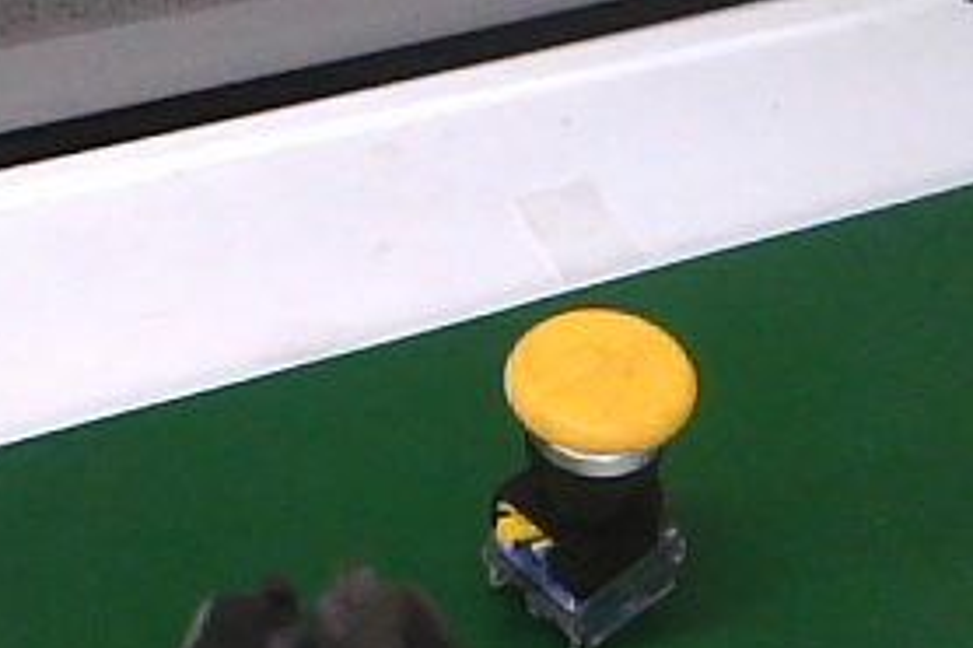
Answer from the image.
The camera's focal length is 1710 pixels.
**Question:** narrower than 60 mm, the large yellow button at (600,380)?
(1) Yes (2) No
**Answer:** 1

